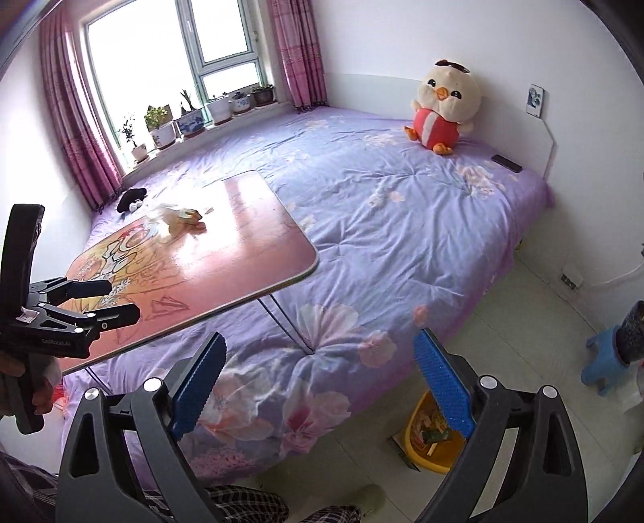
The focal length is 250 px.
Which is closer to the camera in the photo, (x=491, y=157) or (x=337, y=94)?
(x=491, y=157)

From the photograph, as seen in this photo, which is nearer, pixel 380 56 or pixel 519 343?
pixel 519 343

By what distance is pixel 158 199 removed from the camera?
1178 millimetres

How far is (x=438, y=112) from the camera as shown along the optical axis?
89.1cm

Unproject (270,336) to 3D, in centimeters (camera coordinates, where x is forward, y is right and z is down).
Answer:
(49.6, -10.6, 15.0)

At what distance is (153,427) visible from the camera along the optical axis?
0.05 metres

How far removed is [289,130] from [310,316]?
1486 mm

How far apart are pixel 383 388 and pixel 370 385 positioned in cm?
4.5

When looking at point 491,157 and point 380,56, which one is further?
point 380,56

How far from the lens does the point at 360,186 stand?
0.89 m

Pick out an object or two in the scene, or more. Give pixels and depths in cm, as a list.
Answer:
- bed [402,225]: 68.9 cm

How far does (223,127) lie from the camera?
162.8 centimetres

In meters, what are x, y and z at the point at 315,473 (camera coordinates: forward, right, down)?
(0.626, -0.020, 0.719)

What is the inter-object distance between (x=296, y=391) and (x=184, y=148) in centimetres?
188.7

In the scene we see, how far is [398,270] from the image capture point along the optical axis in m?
0.56

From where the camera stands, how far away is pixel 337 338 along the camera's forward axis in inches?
18.96

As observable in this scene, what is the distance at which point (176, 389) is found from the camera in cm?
7.0

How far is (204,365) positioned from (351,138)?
4.737ft
